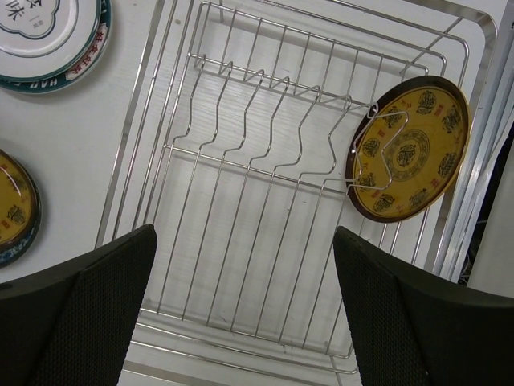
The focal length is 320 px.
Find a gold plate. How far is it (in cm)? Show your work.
Pixel: (422, 149)
Endpoints: (358, 210), (458, 89)
Size in pixels = √((458 - 358)² + (210 - 89)²) = 157 px
Real size ≈ 14.6 cm
Distance = focal length × real size / size in pixels = 320 × 14.6 / 157 = 29.8 cm
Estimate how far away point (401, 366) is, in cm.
8.0
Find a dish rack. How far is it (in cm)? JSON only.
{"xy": [255, 96], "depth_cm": 38.9}
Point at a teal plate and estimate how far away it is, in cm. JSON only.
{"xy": [86, 63], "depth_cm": 35.8}
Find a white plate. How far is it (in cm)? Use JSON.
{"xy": [45, 34], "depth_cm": 35.8}
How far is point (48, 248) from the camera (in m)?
0.39
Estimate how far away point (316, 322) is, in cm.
40.6
